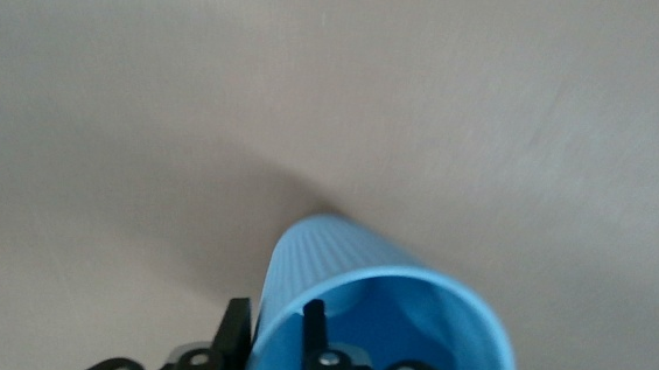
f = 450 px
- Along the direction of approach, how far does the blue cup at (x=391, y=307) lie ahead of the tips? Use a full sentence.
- For the fingertips to be even with the blue cup at (x=391, y=307), the arm must advance 60 mm.
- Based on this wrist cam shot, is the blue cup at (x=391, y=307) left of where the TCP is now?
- no
